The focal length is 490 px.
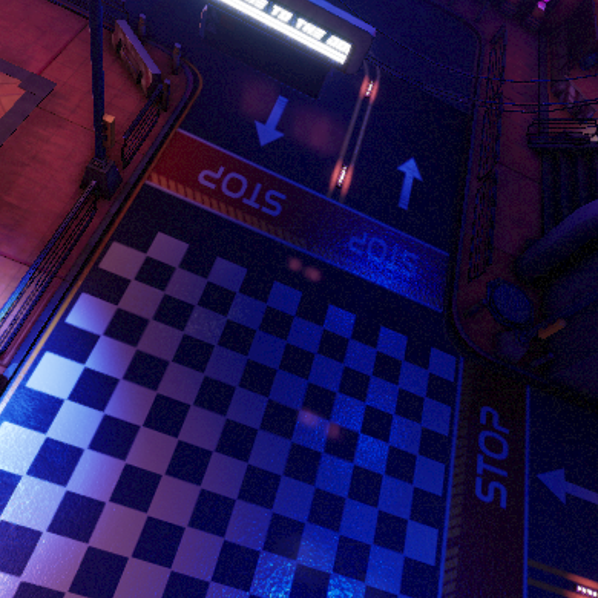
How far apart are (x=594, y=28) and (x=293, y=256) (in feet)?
69.6

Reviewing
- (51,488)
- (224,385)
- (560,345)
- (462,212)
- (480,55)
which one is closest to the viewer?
(51,488)

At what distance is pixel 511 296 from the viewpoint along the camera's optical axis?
57.7 feet

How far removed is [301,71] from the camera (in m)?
10.1

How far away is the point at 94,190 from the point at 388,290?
30.3 ft

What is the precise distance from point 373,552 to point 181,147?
44.0ft

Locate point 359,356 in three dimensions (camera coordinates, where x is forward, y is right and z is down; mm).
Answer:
(14635, 1849, 1780)

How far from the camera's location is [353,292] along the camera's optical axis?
51.8 ft

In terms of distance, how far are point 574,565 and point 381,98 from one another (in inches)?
728

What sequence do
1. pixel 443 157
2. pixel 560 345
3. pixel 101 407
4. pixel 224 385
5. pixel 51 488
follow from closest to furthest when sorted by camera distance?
pixel 51 488 < pixel 101 407 < pixel 224 385 < pixel 560 345 < pixel 443 157

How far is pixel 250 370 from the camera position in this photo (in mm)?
13299

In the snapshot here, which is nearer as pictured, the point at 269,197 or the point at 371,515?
the point at 371,515

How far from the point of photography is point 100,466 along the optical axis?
1097 centimetres

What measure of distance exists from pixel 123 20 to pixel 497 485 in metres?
18.8

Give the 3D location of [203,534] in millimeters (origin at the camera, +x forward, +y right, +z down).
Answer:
(10897, -2177, 5414)

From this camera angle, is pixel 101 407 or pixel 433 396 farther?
pixel 433 396

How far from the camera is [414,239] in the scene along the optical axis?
17861 mm

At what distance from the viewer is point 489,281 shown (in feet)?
58.3

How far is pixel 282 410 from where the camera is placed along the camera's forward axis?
42.7 ft

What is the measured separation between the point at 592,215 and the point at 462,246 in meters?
4.26

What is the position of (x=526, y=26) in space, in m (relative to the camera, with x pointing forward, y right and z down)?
(28.91, 13.04, -15.36)

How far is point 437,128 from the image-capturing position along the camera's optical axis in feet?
71.3

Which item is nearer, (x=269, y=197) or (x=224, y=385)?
(x=224, y=385)
